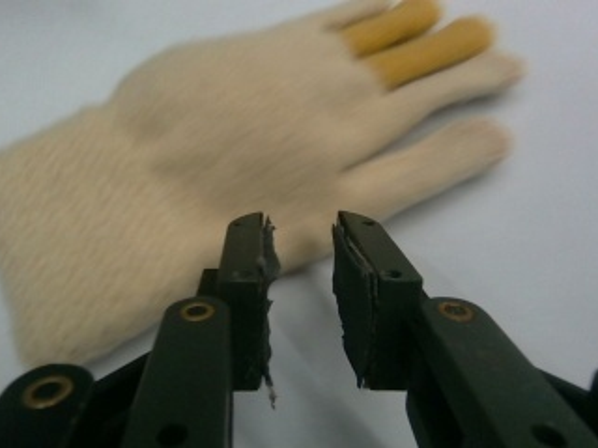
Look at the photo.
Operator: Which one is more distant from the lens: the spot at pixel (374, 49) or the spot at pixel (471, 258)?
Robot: the spot at pixel (374, 49)
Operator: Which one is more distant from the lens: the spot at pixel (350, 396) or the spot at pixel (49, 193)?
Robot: the spot at pixel (49, 193)
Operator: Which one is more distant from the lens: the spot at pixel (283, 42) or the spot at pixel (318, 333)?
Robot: the spot at pixel (283, 42)
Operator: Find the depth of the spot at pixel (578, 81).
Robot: 17.9 cm
